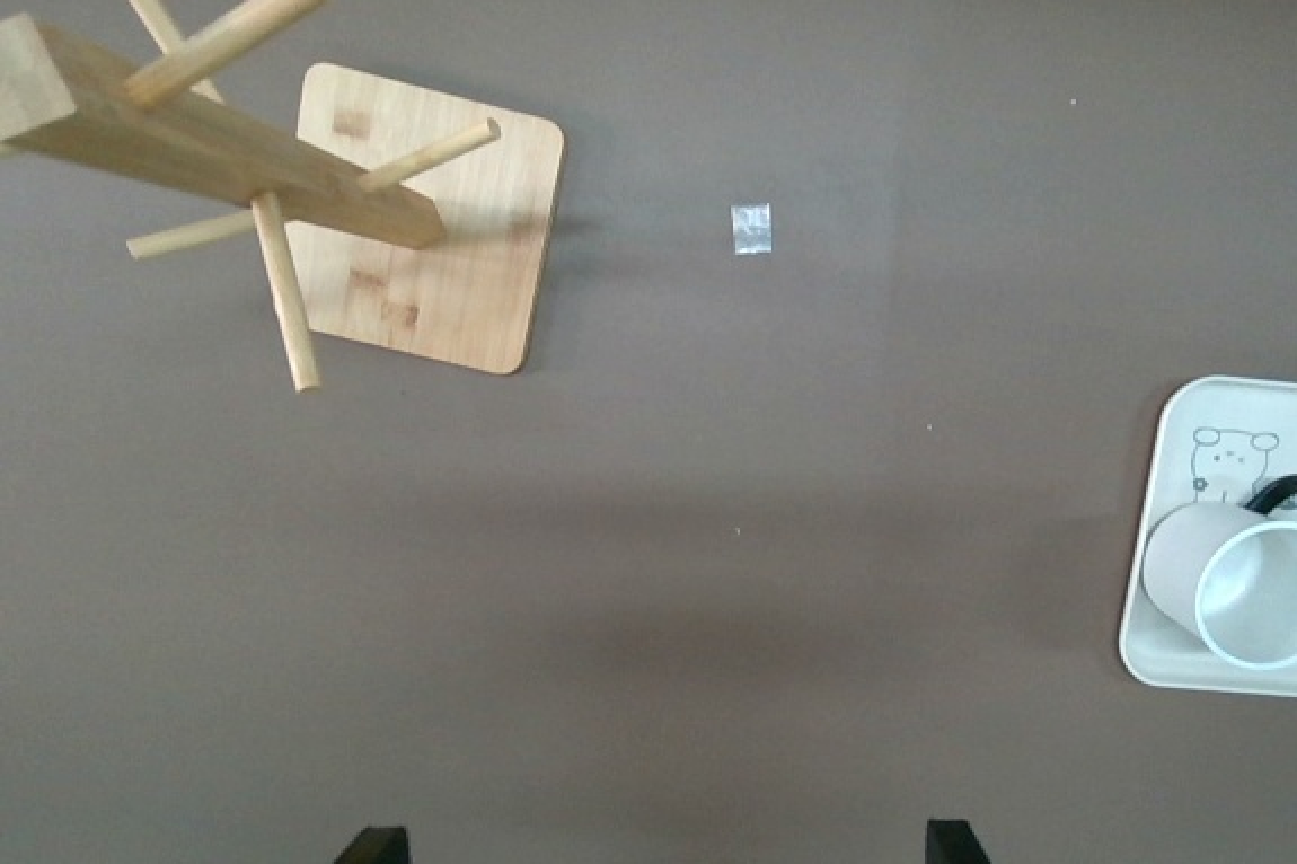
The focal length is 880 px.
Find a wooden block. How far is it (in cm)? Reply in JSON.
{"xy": [454, 301], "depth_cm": 56.1}
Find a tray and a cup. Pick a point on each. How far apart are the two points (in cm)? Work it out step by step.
Tray: pixel (1230, 434), depth ~ 59.0 cm
Cup: pixel (1250, 580), depth ~ 61.4 cm
Difference across the image ~ 10.5 cm
Depth difference = 61.4 - 59.0 = 2.4 cm
Straight-line distance = sqrt(difference across the image**2 + depth difference**2) = sqrt(10.5**2 + 2.4**2) = 10.8 cm
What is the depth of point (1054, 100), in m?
0.545
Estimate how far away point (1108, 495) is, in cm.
59.9
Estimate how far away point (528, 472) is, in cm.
58.9
